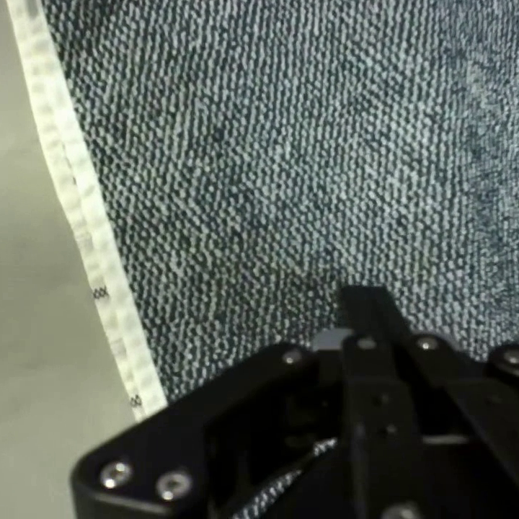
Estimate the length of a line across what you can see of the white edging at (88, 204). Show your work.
Physical span ≈ 1.5 cm
Edge pixels: (64, 213), (103, 200)
Span in pixels = sqrt((103 - 64)^2 + (213 - 200)^2) = 41 px
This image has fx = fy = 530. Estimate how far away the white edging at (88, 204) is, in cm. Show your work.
Distance = focal length * physical span / span in pixels = 530 * 1.5 / 41 = 19.4 cm
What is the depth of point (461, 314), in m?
0.198
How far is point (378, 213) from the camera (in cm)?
19.7
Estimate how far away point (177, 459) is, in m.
0.089
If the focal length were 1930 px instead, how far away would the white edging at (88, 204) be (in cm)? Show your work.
Distance = focal length * physical span / span in pixels = 1930 * 1.5 / 41 = 70.6 cm
